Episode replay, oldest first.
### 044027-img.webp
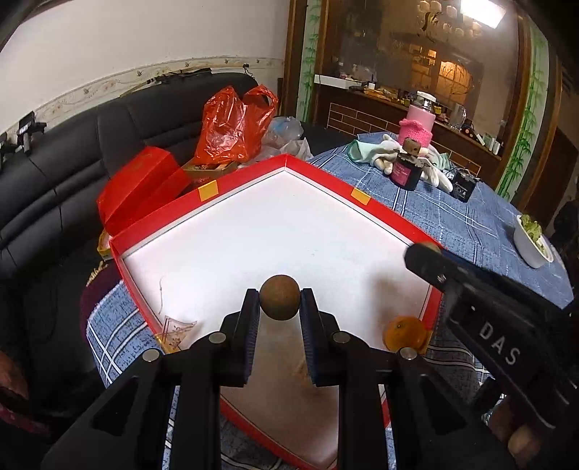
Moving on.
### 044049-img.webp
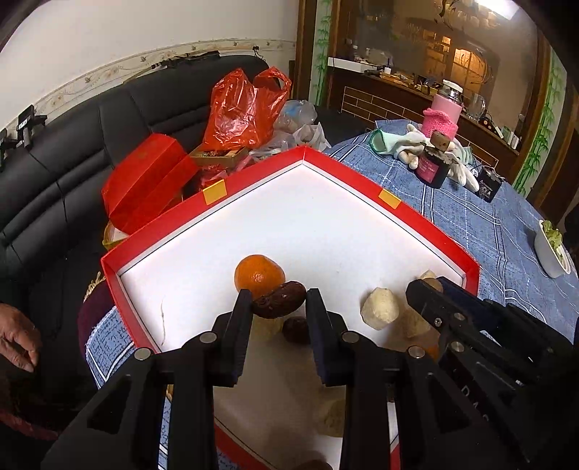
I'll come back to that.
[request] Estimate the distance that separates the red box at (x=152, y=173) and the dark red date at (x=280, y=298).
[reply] approximately 0.603 m
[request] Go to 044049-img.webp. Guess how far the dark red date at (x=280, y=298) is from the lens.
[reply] approximately 0.116 m
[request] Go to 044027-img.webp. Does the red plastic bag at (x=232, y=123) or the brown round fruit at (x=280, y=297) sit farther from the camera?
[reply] the red plastic bag
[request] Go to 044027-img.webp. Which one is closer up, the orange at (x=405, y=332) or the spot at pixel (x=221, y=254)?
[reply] the orange at (x=405, y=332)
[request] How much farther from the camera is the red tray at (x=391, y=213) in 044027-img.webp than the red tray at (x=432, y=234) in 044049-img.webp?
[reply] 0.046 m
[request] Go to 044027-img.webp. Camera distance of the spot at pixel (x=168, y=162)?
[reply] approximately 0.598 m
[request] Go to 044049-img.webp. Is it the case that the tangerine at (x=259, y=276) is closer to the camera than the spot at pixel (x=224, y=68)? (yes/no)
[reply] yes
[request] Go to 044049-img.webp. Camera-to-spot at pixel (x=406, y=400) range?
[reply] approximately 0.049 m
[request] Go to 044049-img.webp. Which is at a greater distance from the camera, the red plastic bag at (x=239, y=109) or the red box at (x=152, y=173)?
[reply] the red plastic bag
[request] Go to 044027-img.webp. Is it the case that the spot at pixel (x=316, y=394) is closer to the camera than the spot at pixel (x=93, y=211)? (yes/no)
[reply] yes
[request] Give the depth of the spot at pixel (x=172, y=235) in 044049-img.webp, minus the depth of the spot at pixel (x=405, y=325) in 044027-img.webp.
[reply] 0.048 m
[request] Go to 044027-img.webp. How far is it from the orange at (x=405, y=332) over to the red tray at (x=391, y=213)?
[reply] approximately 0.155 m
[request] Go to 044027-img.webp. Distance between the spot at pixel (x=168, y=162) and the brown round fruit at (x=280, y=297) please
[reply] approximately 0.648 m
